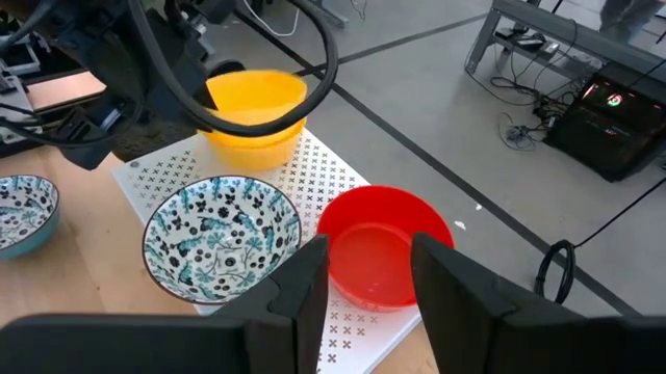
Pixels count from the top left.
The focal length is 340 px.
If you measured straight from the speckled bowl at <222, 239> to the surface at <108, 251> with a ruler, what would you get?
Approximately 0.8 ft
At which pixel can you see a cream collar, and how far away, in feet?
I can't spot any cream collar.
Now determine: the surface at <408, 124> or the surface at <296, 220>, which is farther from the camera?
The surface at <408, 124>
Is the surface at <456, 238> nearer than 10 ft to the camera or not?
Yes
